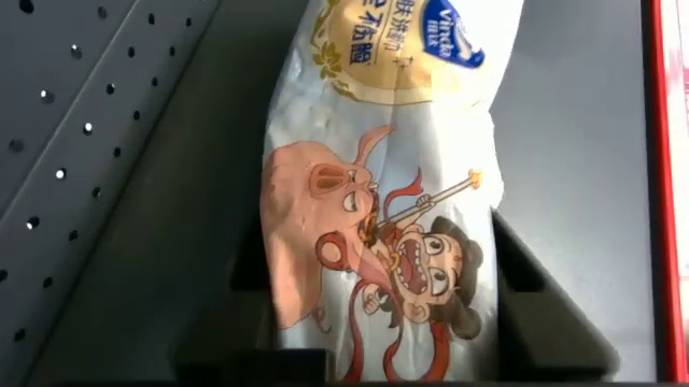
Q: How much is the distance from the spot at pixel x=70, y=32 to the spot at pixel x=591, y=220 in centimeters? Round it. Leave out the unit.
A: 25
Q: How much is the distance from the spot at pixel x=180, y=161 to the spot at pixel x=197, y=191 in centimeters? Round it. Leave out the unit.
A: 2
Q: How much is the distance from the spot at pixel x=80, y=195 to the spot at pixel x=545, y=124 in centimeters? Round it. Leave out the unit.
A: 24
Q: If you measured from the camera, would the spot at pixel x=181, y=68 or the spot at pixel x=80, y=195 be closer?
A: spot at pixel x=80, y=195
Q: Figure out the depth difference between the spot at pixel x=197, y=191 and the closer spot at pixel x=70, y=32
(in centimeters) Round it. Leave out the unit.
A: 4
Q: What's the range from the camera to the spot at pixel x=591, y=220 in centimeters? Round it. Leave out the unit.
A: 16
